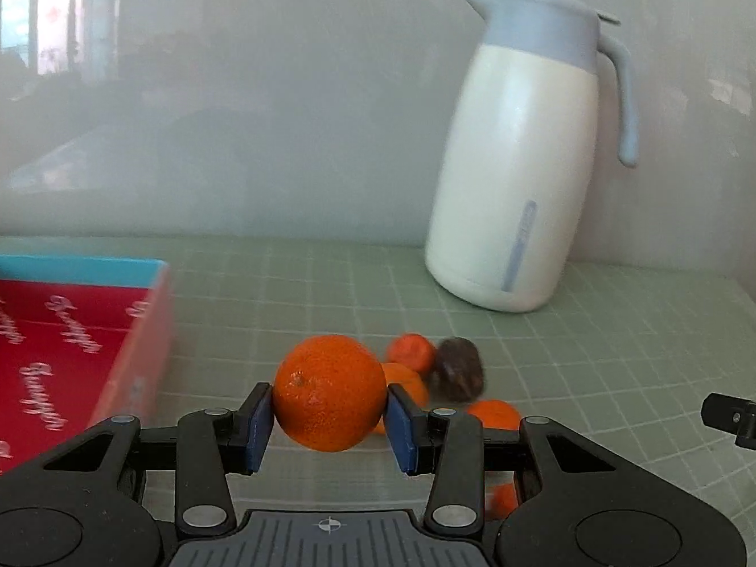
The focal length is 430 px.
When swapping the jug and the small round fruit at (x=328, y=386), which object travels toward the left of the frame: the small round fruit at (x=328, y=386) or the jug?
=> the jug
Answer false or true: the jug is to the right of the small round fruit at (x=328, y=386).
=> true
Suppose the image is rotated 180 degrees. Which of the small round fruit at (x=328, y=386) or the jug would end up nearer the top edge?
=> the small round fruit
